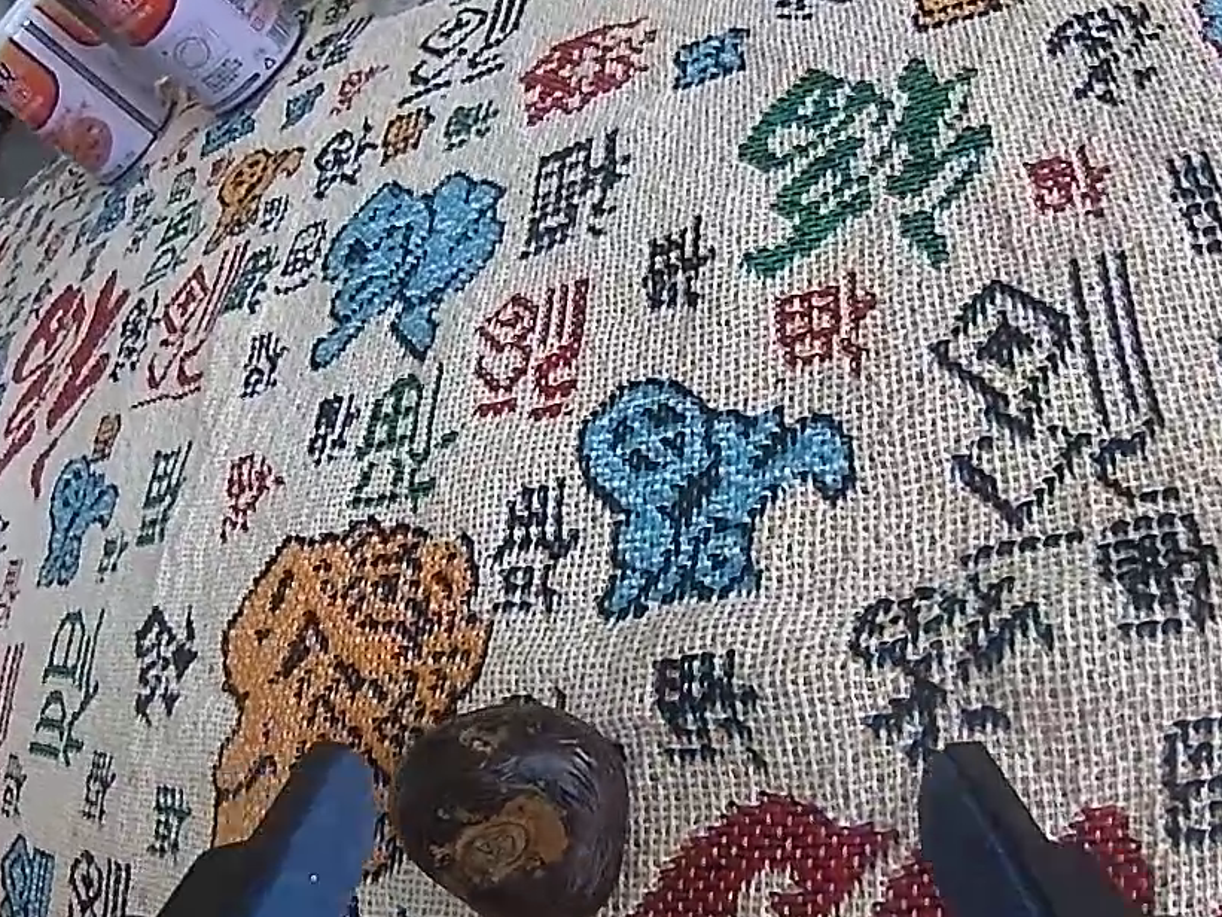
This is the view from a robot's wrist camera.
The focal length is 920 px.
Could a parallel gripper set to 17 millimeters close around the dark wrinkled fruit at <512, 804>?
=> No
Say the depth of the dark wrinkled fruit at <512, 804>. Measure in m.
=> The estimated depth of the dark wrinkled fruit at <512, 804> from the camera is 0.145 meters.
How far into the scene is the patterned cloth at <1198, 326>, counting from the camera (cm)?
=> The patterned cloth at <1198, 326> has a depth from the camera of 14.3 centimeters.
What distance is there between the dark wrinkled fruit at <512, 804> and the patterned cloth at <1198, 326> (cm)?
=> Taking depth into account, the dark wrinkled fruit at <512, 804> and the patterned cloth at <1198, 326> are 14.8 centimeters apart.
